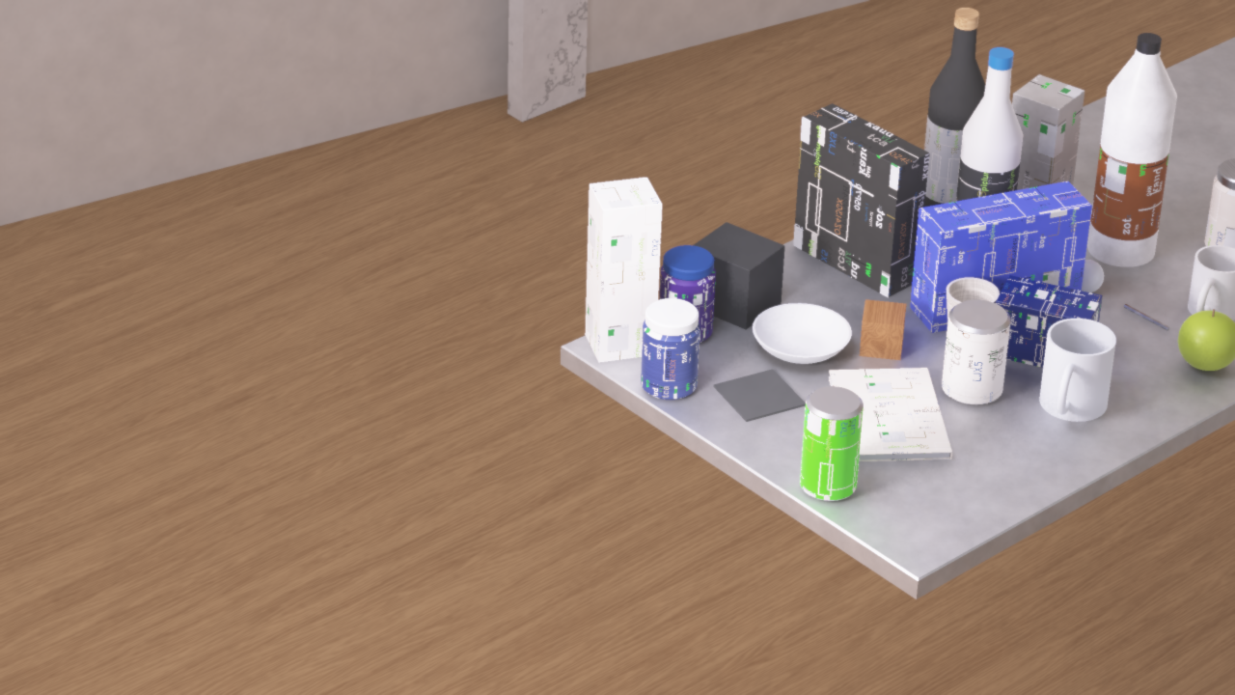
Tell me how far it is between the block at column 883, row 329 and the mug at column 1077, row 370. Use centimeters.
26 centimeters.
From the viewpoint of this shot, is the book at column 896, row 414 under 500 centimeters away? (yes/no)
Yes.
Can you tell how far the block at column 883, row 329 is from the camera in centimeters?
395 centimeters.
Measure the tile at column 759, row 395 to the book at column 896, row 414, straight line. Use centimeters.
17 centimeters.
